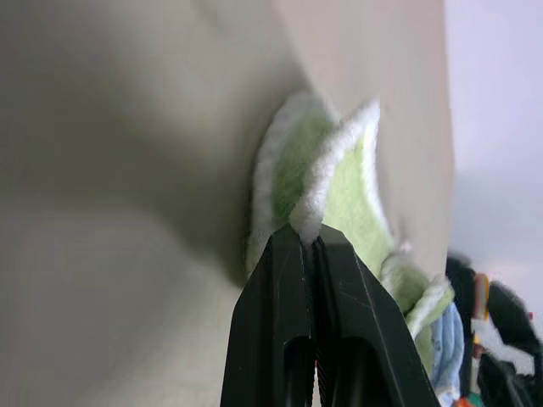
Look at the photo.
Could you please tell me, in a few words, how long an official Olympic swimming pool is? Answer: 50 metres
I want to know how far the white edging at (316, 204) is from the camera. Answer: 8.7 cm
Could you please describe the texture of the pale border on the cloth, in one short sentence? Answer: The border looks soft and fuzzy.
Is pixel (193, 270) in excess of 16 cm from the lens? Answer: No
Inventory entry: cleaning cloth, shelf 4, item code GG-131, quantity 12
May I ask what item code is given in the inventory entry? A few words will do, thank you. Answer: GG-131
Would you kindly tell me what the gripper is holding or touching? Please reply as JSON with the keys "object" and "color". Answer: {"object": "cloth", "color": "light green with white edges"}
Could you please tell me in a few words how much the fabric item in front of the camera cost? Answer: Can't tell from the photo.
